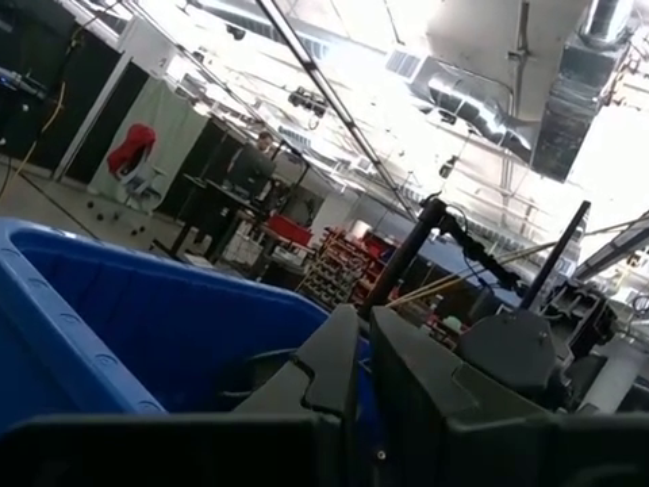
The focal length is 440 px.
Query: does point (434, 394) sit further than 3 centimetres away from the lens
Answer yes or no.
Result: Yes.
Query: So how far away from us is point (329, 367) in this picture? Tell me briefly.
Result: 7.1 centimetres, roughly.
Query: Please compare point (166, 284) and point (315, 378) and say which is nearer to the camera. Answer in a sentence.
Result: Point (315, 378) is nearer.
